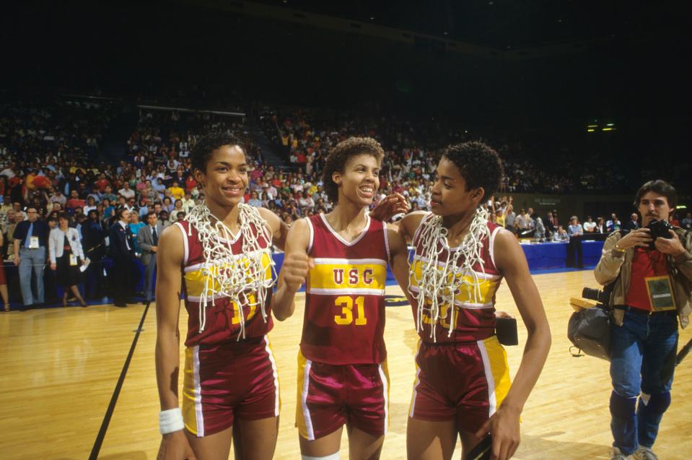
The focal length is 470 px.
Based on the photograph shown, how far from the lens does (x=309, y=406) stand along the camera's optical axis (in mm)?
1937

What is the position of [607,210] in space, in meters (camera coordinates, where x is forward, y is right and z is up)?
(20.73, 11.60, 0.86)

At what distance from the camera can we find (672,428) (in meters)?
3.59

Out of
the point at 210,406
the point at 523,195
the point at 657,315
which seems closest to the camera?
the point at 210,406

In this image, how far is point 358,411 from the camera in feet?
6.46

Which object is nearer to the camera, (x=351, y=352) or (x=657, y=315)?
(x=351, y=352)

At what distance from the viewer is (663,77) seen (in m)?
22.0

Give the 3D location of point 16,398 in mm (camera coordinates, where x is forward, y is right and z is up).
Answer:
(4246, -2992, -1525)

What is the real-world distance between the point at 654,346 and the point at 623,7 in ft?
67.4

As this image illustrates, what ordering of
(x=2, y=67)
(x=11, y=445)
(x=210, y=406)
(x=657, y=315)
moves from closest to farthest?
(x=210, y=406), (x=657, y=315), (x=11, y=445), (x=2, y=67)

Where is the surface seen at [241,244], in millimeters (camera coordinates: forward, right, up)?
(2160, -483, -67)

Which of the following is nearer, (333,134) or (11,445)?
(11,445)

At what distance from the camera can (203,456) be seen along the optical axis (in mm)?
1880

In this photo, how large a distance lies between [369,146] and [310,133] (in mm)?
16252

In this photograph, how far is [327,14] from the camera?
19.9m

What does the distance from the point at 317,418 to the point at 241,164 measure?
1.16 metres

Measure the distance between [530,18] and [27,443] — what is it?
22.5m

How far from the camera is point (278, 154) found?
57.9ft

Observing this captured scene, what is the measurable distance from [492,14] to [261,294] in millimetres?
21212

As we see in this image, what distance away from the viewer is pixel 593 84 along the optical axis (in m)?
23.5

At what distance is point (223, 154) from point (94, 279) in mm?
7760

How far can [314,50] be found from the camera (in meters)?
20.8

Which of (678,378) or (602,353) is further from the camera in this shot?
(678,378)
